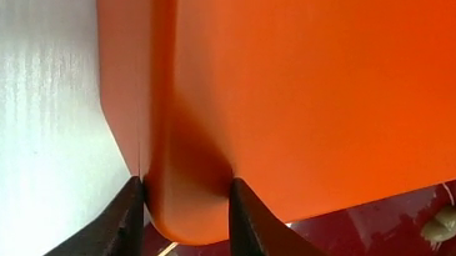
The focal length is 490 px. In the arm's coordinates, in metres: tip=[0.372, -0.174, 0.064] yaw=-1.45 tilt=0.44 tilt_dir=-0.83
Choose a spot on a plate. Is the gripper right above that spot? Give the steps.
Plate: pixel (382, 241)
Spot straight below the gripper: (185, 191)
Error right in the picture ≈ 0.168 m
Error up in the picture ≈ -0.155 m
Picture right, in the arm's axes = (cos(yaw), sin(yaw)) = (cos(-1.45), sin(-1.45)) = (0.121, -0.993)
Picture up, in the arm's axes = (-sin(yaw), cos(yaw)) = (0.993, 0.121)
Move = error right × picture right + error up × picture up = 0.168 × (0.121, -0.993) + (-0.155) × (0.993, 0.121) = (-0.134, -0.186) m
New position = tip + move = (0.372, -0.174) + (-0.134, -0.186) = (0.238, -0.360) m
Distance to move = √((-0.134)² + (-0.186)²) = 0.229 m
Lined up (within 0.02 m)? 0.229 ≥ 0.02, so no
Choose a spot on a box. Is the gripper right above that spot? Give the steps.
Box: pixel (345, 16)
Spot straight below the gripper: (185, 191)
Error right in the picture ≈ 0.041 m
Error up in the picture ≈ 0.053 m
Picture right, in the arm's axes = (cos(yaw), sin(yaw)) = (cos(-1.45), sin(-1.45)) = (0.121, -0.993)
Picture up, in the arm's axes = (-sin(yaw), cos(yaw)) = (0.993, 0.121)
Move = error right × picture right + error up × picture up = 0.041 × (0.121, -0.993) + 0.053 × (0.993, 0.121) = (0.058, -0.034) m
New position = tip + move = (0.372, -0.174) + (0.058, -0.034) = (0.430, -0.208) m
Distance to move = √(0.058² + (-0.034)²) = 0.067 m
Lined up (within 0.02 m)? 0.067 ≥ 0.02, so no
